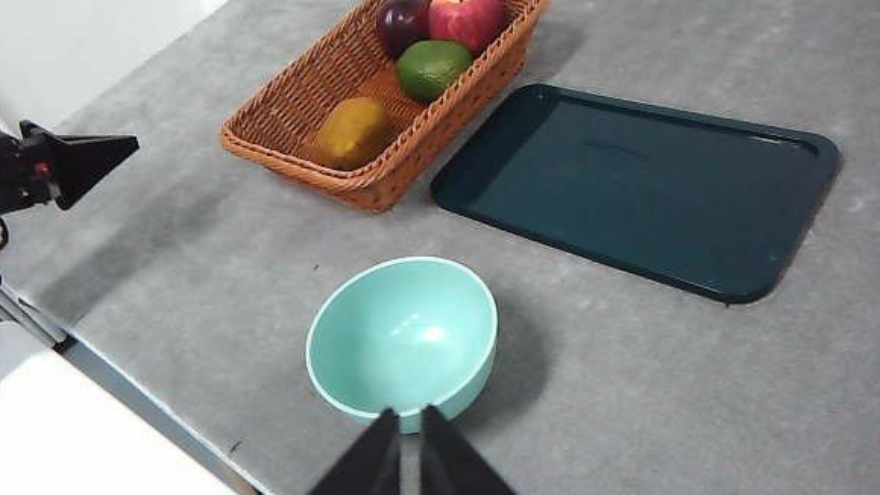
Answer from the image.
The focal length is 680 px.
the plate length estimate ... 10.7 inches
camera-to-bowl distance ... 18.2 inches
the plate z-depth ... 20.1 inches
